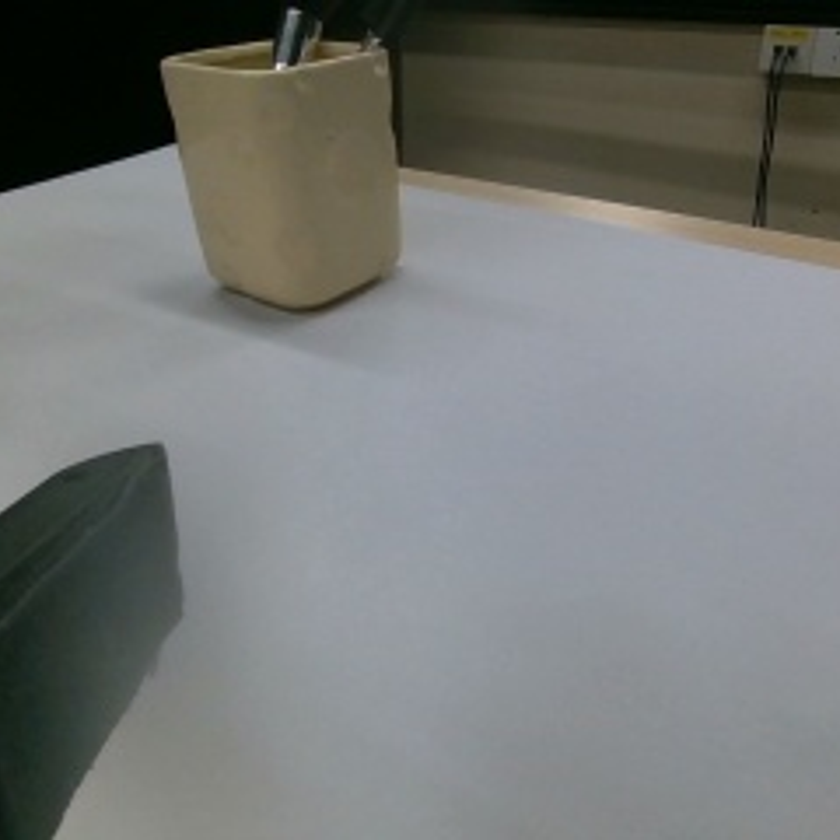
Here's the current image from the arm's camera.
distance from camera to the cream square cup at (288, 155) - 320mm
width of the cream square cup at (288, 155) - 99mm
